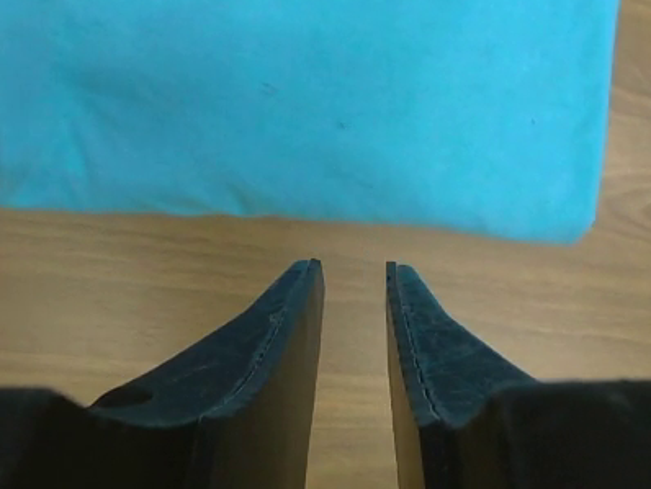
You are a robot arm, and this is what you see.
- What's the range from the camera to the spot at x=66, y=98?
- about 20.8cm
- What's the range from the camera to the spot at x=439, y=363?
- about 8.7cm
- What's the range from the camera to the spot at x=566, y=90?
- about 24.3cm
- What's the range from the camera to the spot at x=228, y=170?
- about 22.1cm
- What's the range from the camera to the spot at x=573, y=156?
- about 24.7cm
